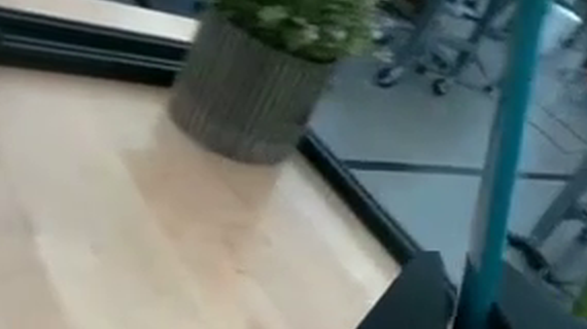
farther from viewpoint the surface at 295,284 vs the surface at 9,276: The surface at 295,284
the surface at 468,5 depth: 3.44 m
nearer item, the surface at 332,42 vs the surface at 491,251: The surface at 491,251
